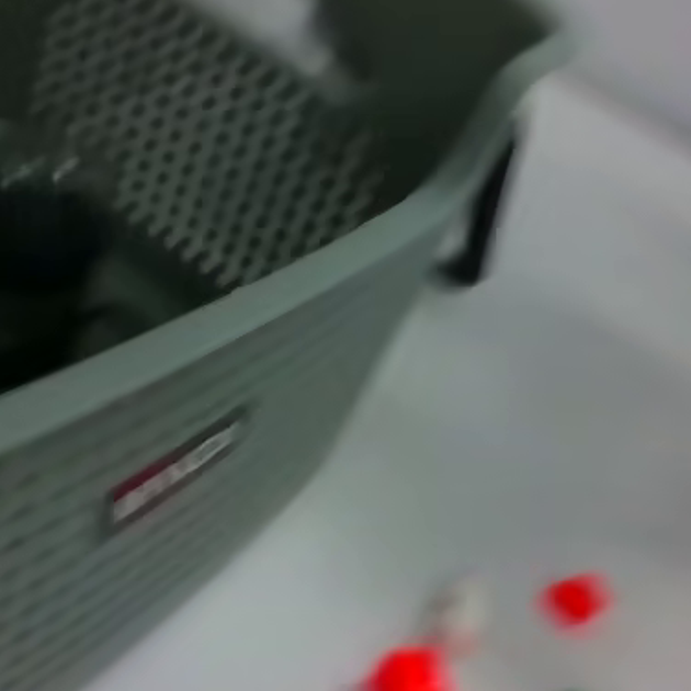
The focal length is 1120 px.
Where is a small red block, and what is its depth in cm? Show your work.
Position in the image: (572, 600)
Edge pixels: (546, 610), (606, 592)
Span in pixels = √((606 - 546)² + (610 - 592)²) = 63 px
True span ≈ 2.3 cm
Depth = focal length · true span / span in pixels = 1120 · 2.3 / 63 = 40.9 cm
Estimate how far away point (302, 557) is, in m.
0.42
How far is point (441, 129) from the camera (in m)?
0.38
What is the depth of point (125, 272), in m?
0.51
